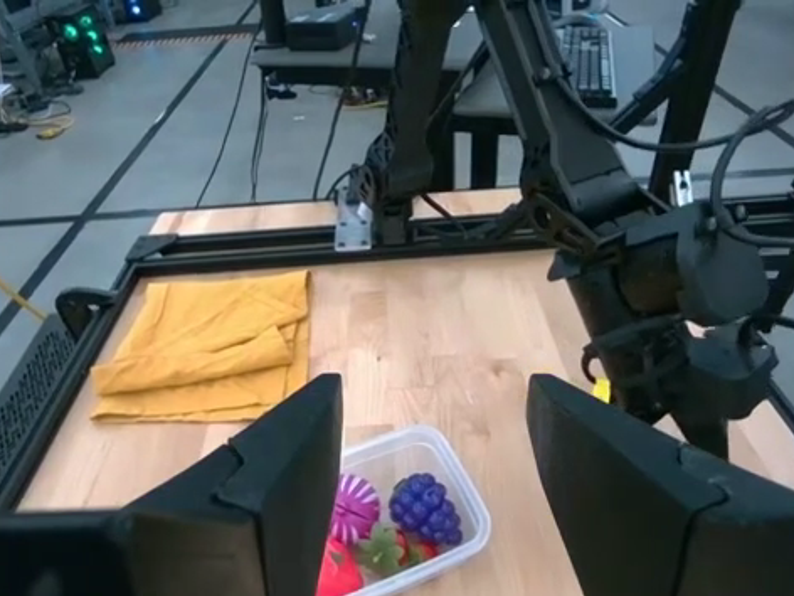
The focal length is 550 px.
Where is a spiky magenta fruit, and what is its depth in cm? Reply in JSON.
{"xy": [357, 505], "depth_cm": 43.0}
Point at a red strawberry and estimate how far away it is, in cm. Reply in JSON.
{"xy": [338, 578], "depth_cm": 39.4}
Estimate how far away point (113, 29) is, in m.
5.468
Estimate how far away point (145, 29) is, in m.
5.514
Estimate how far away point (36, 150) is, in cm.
344.6
